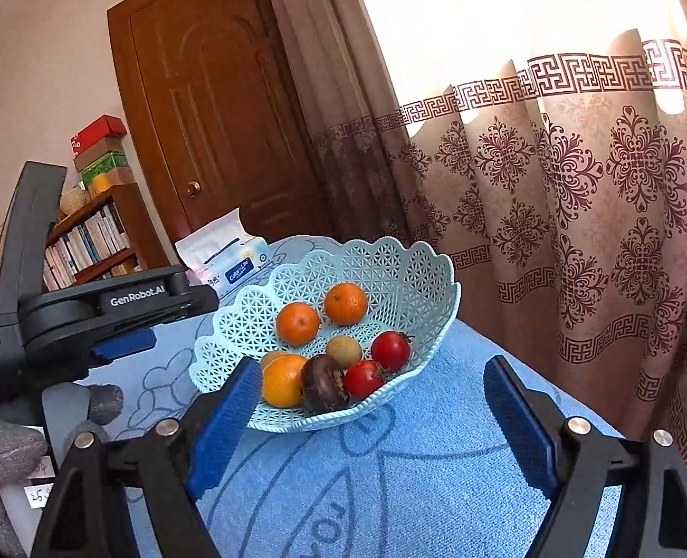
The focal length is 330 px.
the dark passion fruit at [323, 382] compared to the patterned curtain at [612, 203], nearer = The dark passion fruit
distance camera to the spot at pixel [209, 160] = 51.6 inches
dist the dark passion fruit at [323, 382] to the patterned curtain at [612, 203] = 16.0 inches
